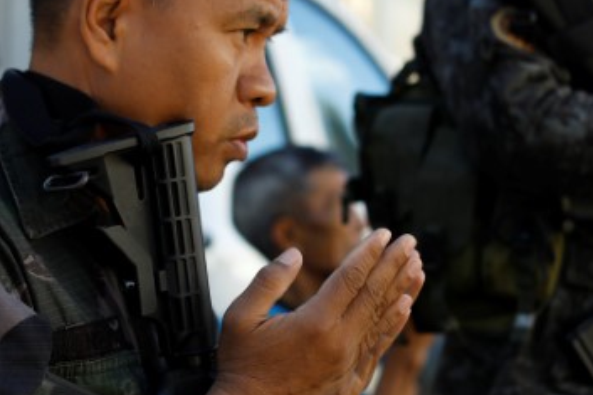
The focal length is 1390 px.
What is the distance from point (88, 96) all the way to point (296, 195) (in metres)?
1.55

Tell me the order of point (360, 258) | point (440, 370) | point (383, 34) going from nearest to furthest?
point (360, 258)
point (440, 370)
point (383, 34)

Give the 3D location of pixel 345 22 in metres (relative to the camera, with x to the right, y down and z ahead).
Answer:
(0.14, -0.51, 4.04)

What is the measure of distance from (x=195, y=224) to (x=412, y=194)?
0.95m

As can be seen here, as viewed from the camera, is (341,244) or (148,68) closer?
(148,68)

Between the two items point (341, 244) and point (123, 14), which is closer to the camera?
point (123, 14)

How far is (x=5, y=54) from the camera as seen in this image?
2.91 meters

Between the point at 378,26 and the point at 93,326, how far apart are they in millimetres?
11331

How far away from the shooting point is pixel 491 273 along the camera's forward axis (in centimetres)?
224

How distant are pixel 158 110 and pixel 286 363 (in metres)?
0.33

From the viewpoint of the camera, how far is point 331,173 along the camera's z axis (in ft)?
10.1

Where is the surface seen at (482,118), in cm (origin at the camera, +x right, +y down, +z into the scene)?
(30, -13, 222)

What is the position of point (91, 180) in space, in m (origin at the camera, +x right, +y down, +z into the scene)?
(-0.21, -0.02, 1.42)

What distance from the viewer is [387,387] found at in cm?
277

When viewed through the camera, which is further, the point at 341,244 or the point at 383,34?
the point at 383,34

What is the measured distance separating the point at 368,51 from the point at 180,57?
2623mm

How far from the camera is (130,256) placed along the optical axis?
1443mm

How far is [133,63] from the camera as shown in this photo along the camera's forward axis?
1.51 metres

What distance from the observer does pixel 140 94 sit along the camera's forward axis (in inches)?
59.5

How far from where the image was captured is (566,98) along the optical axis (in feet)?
7.22

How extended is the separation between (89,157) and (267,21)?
1.01 feet

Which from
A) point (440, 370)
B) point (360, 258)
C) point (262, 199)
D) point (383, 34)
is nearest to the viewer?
point (360, 258)

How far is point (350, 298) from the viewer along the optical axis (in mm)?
1405
